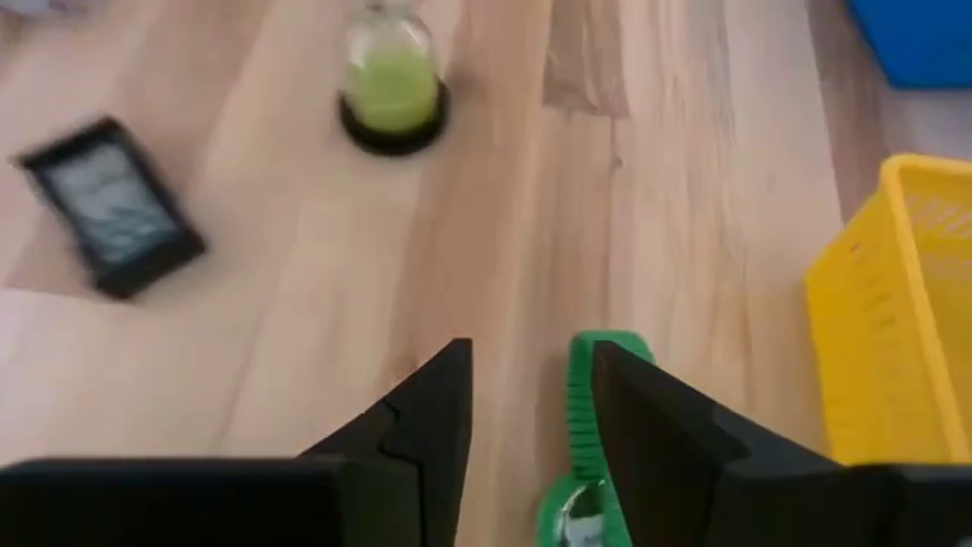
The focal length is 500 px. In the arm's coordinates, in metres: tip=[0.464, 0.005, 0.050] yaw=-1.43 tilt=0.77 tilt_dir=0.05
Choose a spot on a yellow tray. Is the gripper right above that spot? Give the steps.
Yellow tray: at (889, 278)
Spot straight below the gripper: (501, 404)
Offset right in the image ≈ 0.106 m
Offset up in the image ≈ 0.028 m
Image right, in the arm's axes = (cos(yaw), sin(yaw)) = (cos(-1.43), sin(-1.43)) = (0.140, -0.990)
Image up, in the arm's axes = (-sin(yaw), cos(yaw)) = (0.990, 0.140)
Move = offset right * image right + offset up * image up = 0.106 * (0.140, -0.990) + 0.028 * (0.990, 0.140) = (0.043, -0.101) m
Goal = tip + move = (0.464, 0.005) + (0.043, -0.101) = (0.507, -0.096) m
Distance to move = sqrt(0.043^2 + (-0.101)^2) = 0.110 m
Lined up (within 0.02 m)? 0.110 >= 0.02, so no
